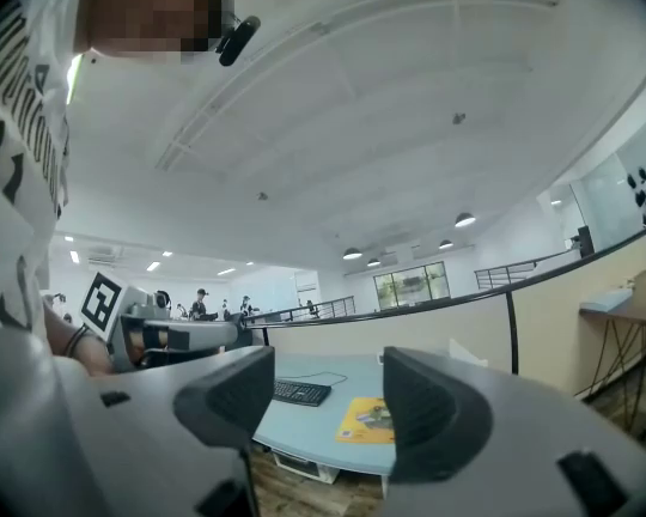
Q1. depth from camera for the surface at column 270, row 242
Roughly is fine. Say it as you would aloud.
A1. Fourteen feet

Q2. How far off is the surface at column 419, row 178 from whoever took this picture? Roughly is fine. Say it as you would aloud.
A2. Thirteen feet

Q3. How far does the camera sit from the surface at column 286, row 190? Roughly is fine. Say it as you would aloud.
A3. Thirteen feet

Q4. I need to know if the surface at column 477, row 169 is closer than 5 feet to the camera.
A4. No

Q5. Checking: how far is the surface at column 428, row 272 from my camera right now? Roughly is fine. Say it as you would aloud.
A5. Nineteen feet

